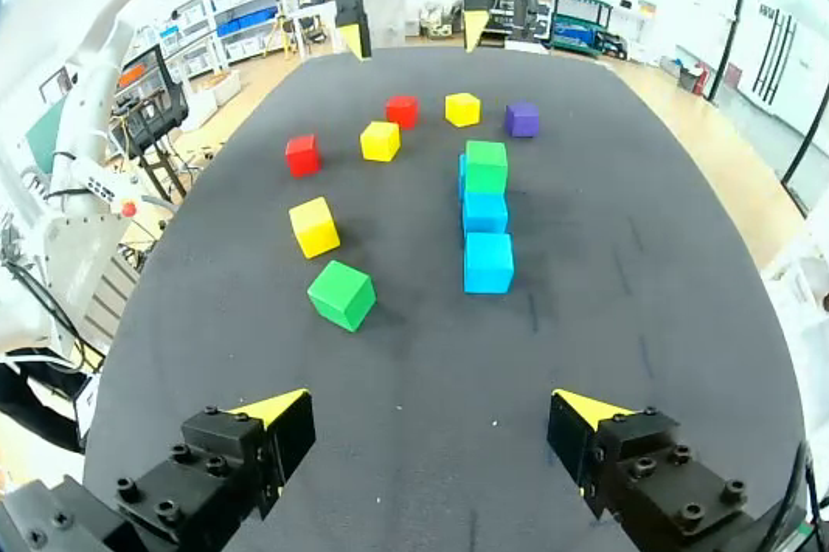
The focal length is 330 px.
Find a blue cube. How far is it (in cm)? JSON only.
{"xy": [486, 251], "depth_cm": 21.1}
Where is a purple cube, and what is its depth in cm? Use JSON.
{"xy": [520, 113], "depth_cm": 32.4}
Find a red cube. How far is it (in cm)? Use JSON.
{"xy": [300, 152], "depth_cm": 28.7}
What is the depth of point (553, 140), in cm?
34.6
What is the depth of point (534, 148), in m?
0.33
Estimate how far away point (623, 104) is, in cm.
43.3
